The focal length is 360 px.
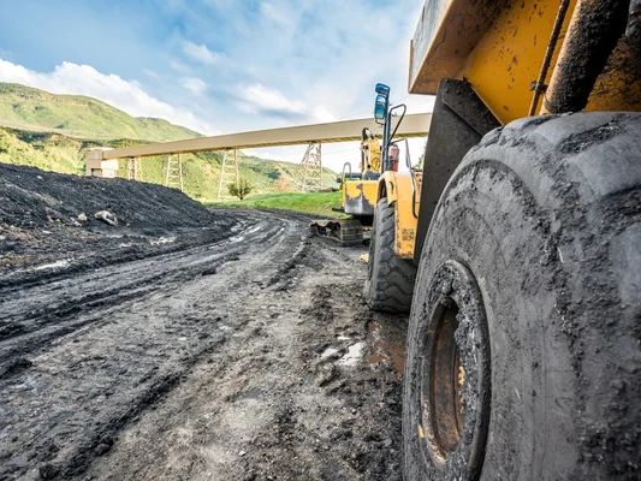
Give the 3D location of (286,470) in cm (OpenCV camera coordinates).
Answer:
(-15, 102, 158)

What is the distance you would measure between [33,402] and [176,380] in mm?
767

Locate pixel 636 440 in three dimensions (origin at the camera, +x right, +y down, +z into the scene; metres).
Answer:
(0.44, 0.28, 0.52)

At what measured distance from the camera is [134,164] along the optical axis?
1173 inches

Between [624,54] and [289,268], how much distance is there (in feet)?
16.8

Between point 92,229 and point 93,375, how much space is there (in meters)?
7.24

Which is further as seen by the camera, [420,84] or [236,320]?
[236,320]

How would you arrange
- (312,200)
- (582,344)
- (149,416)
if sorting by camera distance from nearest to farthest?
1. (582,344)
2. (149,416)
3. (312,200)

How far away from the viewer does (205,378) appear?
2.33 metres

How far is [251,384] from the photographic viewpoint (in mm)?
2278

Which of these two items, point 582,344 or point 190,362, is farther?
point 190,362

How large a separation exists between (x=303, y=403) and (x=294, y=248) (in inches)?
241

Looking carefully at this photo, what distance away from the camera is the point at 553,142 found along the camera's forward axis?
2.64ft

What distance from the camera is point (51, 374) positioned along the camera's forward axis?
7.49 ft

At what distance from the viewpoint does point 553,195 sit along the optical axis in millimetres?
744

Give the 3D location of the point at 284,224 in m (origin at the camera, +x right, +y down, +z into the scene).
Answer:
(-1.44, -0.64, 14.07)

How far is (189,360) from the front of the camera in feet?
8.41

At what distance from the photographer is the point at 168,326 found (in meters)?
3.20

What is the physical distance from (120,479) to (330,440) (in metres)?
0.95

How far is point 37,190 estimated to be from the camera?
887 cm

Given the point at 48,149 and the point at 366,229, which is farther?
the point at 48,149

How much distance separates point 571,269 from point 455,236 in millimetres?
534

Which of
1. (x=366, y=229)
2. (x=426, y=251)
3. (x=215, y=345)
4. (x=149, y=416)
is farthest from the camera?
(x=366, y=229)
